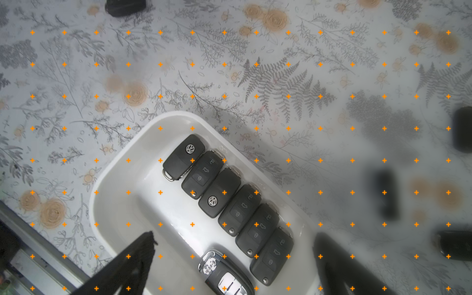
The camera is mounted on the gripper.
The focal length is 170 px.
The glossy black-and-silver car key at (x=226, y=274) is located 0.156m from the end effector's fingertips.
